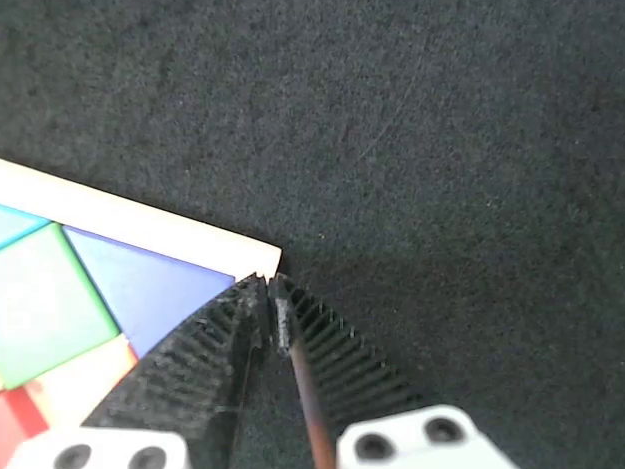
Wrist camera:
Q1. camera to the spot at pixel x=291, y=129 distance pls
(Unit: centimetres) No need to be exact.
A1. Close to 13 cm.

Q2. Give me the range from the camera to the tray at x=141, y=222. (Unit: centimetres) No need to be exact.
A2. Depth: 13 cm.

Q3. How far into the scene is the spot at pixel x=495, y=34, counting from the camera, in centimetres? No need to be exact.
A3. Around 13 cm.

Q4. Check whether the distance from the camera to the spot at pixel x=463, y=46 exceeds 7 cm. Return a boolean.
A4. True

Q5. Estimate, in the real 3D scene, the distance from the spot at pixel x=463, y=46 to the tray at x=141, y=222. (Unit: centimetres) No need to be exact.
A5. ~10 cm

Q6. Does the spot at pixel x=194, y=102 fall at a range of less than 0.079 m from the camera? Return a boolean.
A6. False

